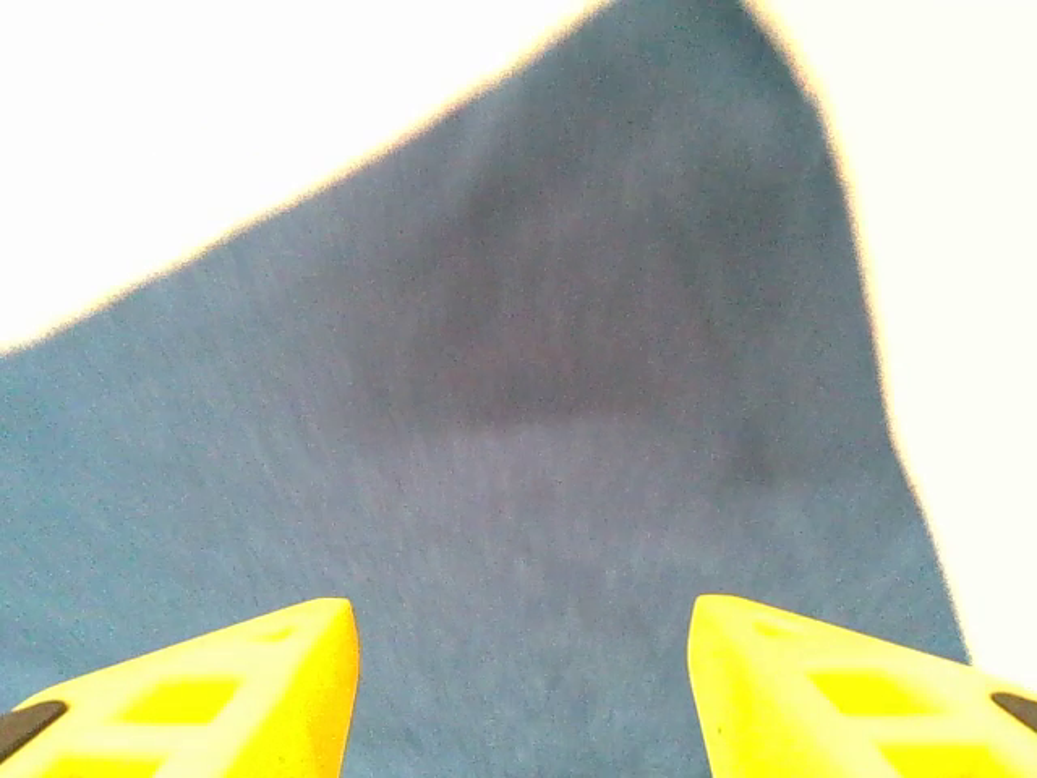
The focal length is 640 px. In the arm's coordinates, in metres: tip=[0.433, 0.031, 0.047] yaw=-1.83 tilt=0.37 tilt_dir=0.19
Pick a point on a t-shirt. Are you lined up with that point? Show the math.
T-shirt: pixel (567, 407)
Spot straight below the gripper: (548, 546)
Gap right in the picture ≈ 0.004 m
Gap up in the picture ≈ 0.028 m
Picture right, in the arm's axes = (cos(yaw), sin(yaw)) = (cos(-1.83), sin(-1.83)) = (-0.256, -0.967)
Picture up, in the arm's axes = (-sin(yaw), cos(yaw)) = (0.967, -0.256)
Move = gap right * picture right + gap up * picture up = 0.004 * (-0.256, -0.967) + 0.028 * (0.967, -0.256) = (0.026, -0.011) m
Target = tip + move = (0.433, 0.031) + (0.026, -0.011) = (0.459, 0.020) m
Length of the move = sqrt(0.026^2 + (-0.011)^2) = 0.028 m
Lined up (within 0.02 m)? 0.028 >= 0.02, so no
